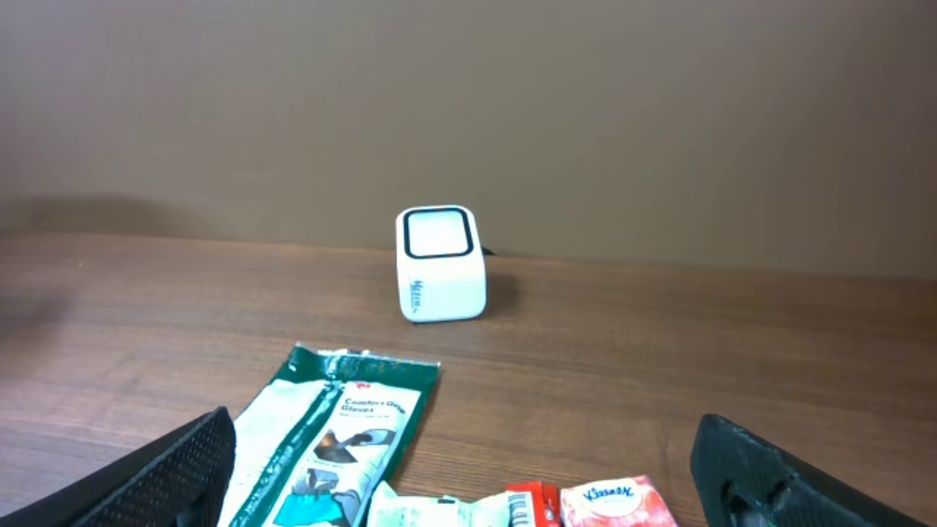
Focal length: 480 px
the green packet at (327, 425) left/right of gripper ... Left
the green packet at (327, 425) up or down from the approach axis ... Down
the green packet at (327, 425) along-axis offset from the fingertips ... 19.0 centimeters
